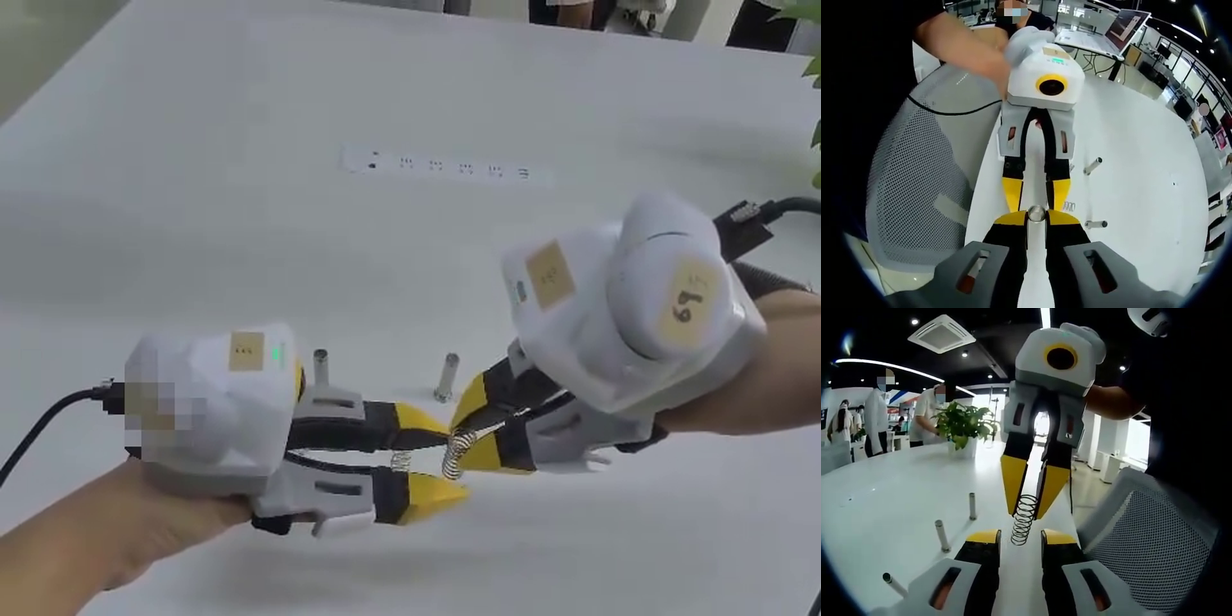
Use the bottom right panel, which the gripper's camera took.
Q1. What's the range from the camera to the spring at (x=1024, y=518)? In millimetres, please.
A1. Approximately 105 millimetres.

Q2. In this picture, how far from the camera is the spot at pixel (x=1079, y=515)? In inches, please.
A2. Approximately 65.3 inches.

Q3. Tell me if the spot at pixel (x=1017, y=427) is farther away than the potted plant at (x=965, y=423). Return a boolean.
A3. False

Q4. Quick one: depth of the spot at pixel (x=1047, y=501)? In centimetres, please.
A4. Approximately 10.3 centimetres.

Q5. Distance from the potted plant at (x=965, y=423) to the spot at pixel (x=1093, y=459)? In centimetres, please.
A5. Approximately 437.2 centimetres.

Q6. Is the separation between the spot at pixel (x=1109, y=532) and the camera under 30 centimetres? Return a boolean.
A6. True

